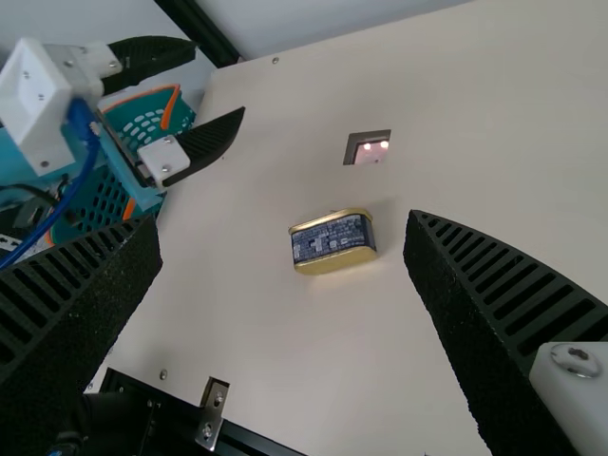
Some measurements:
i need the depth for point column 247, row 400
Use centimetres. -> 45.2 cm from the camera.
Depth-wise, point column 171, row 328 or point column 385, row 366: which comes first? -> Point column 385, row 366.
Work out how far point column 537, row 123 is from the camera's viewpoint. Use centimetres. -> It's 40.2 cm away.
Compare the depth of point column 550, row 75 and point column 95, row 177; which is closer to the camera? -> Pretty sure it's point column 550, row 75.
Please compute the straight-line distance between point column 95, row 177 and point column 491, row 39. Use centimetres. -> 79.4 cm
